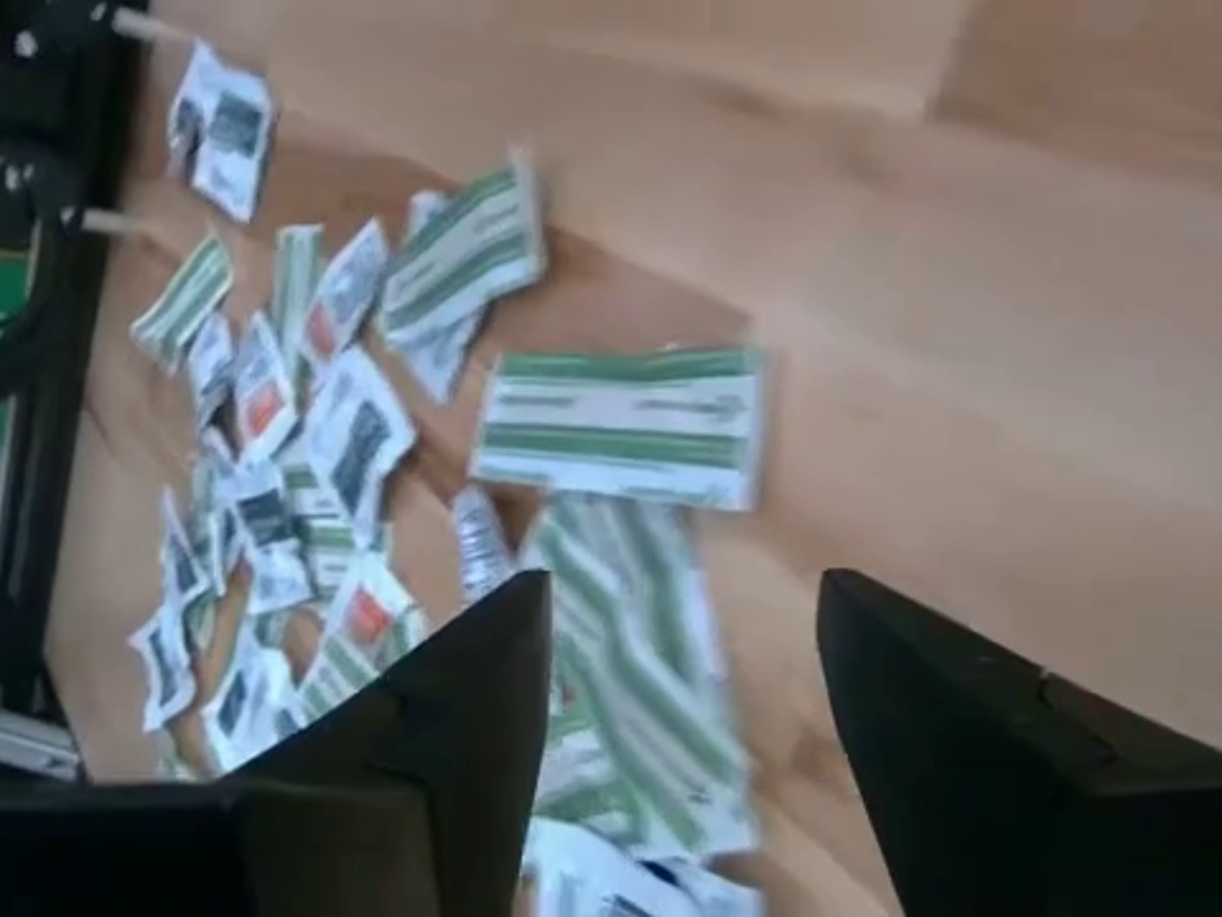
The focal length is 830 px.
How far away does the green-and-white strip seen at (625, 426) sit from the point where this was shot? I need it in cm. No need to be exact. 20 centimetres
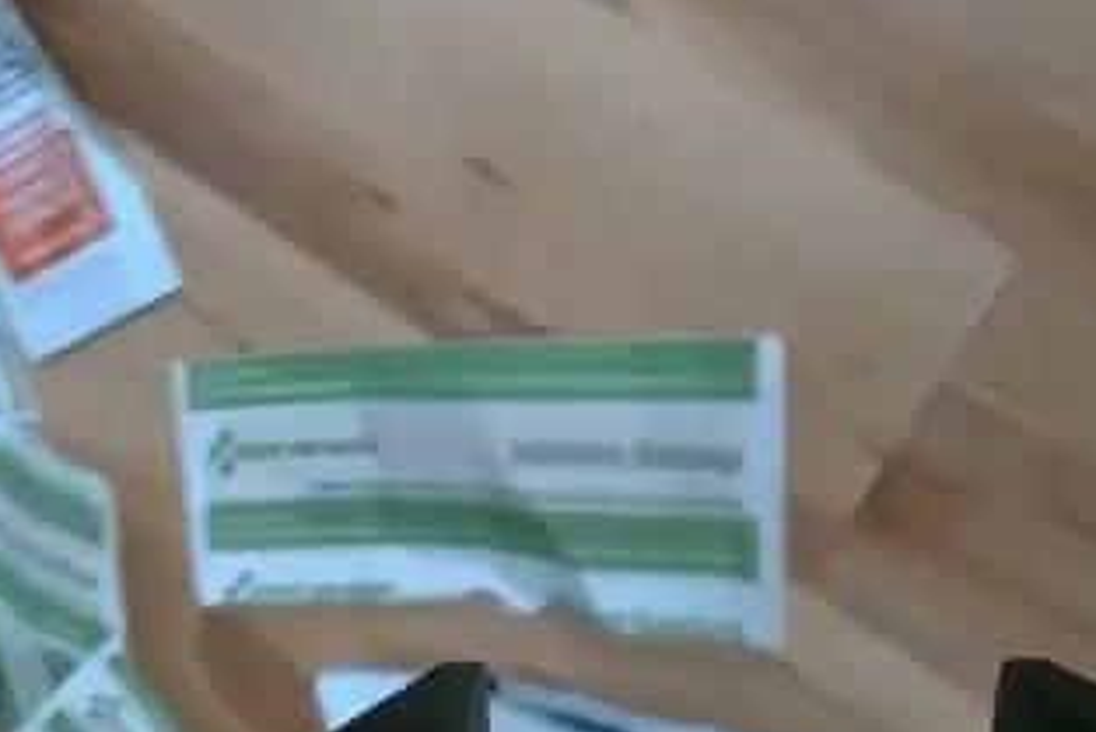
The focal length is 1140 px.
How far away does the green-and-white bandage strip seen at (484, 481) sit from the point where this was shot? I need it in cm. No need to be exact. 14 centimetres
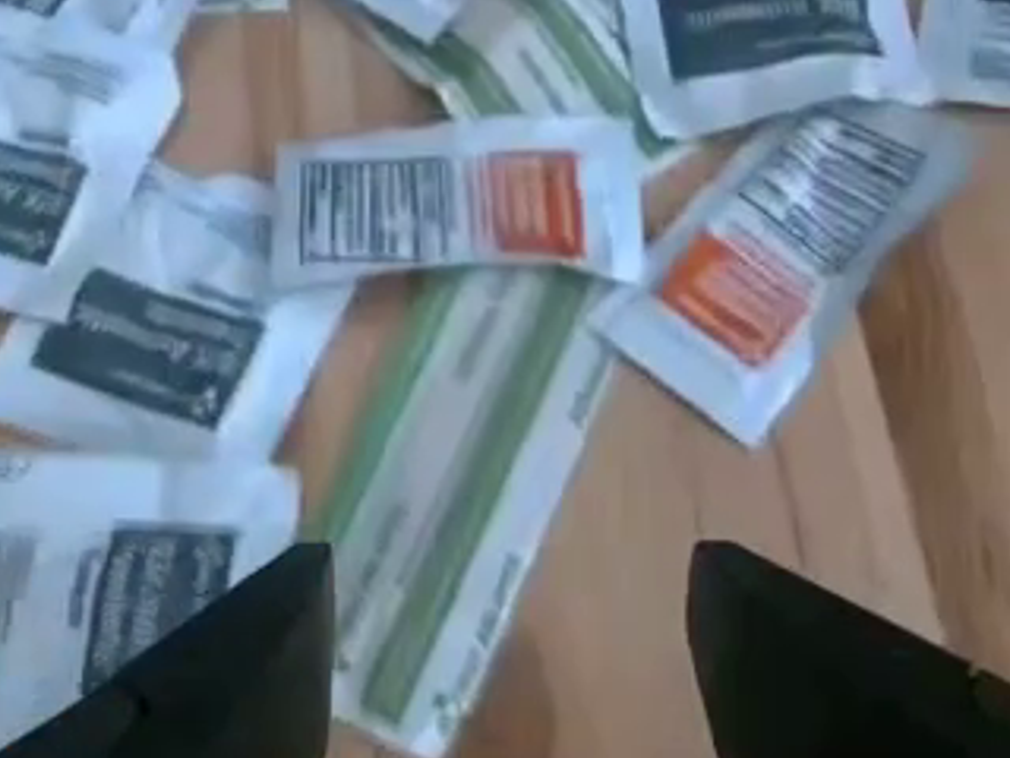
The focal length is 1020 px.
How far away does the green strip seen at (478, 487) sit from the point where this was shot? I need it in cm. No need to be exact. 16 centimetres
